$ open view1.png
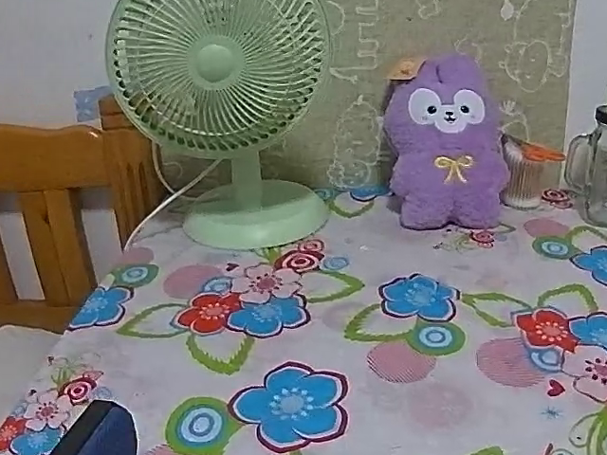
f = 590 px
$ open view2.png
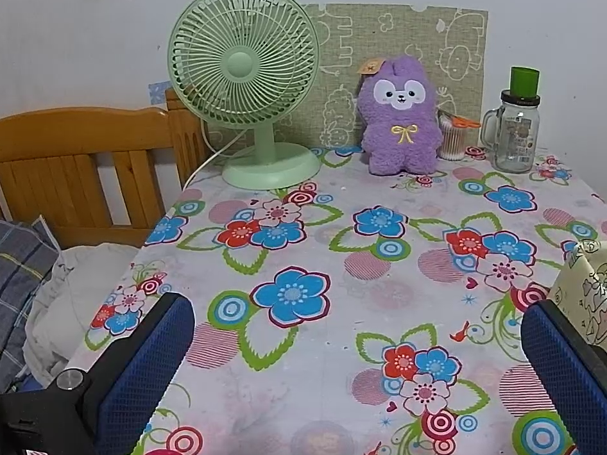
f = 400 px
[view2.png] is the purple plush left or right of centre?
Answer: right
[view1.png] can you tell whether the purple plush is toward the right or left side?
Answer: right
